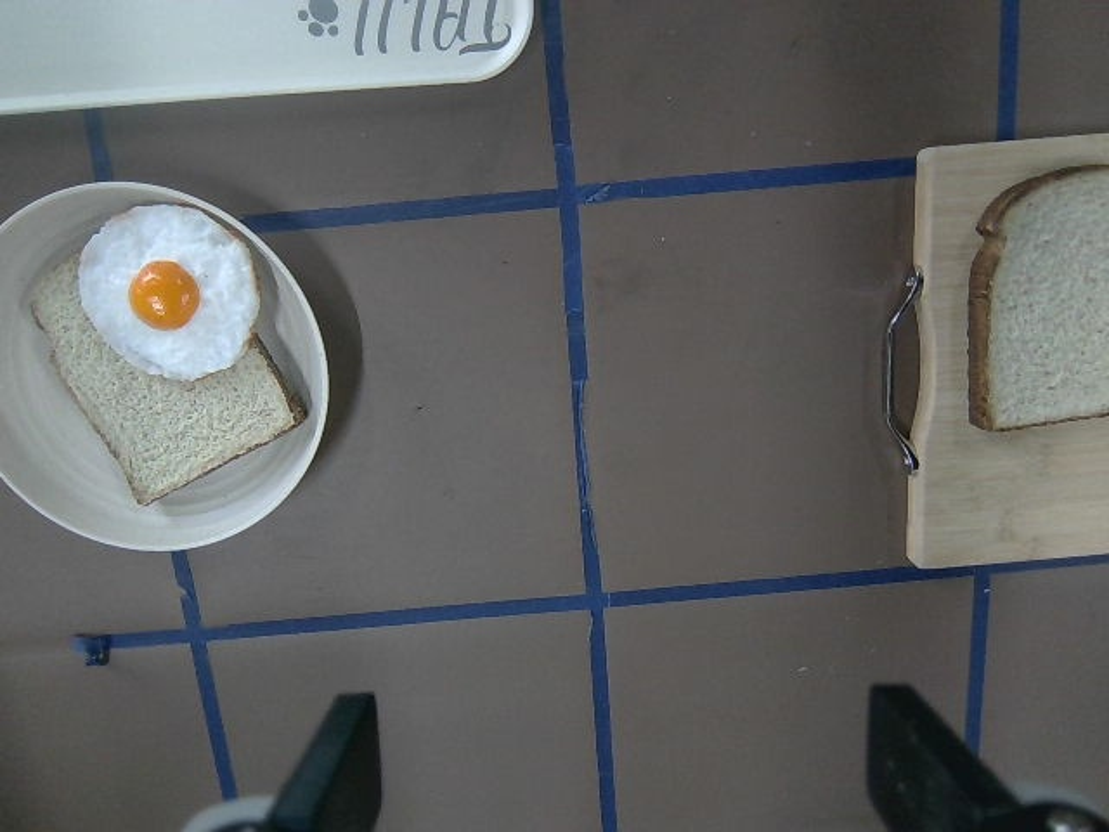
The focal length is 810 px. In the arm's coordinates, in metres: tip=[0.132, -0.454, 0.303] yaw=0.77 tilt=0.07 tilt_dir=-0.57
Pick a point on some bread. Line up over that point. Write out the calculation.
Bread: at (1037, 302)
Spot straight below the gripper: (571, 421)
Offset right in the picture: about 0.247 m
Offset up in the picture: about 0.063 m
Picture right, in the arm's axes = (cos(yaw), sin(yaw)) = (cos(0.77), sin(0.77)) = (0.718, 0.696)
Picture up, in the arm's axes = (-sin(yaw), cos(yaw)) = (-0.696, 0.718)
Move = offset right * picture right + offset up * picture up = 0.247 * (0.718, 0.696) + 0.063 * (-0.696, 0.718) = (0.133, 0.217) m
Target = tip + move = (0.132, -0.454) + (0.133, 0.217) = (0.265, -0.237) m
Distance to move = sqrt(0.133^2 + 0.217^2) = 0.255 m
Lined up before moving (within 0.02 m)? 0.255 >= 0.02, so no
